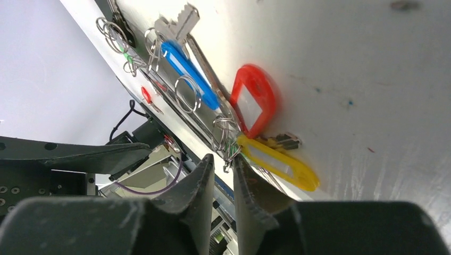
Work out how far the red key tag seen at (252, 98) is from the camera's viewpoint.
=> 9.9 centimeters
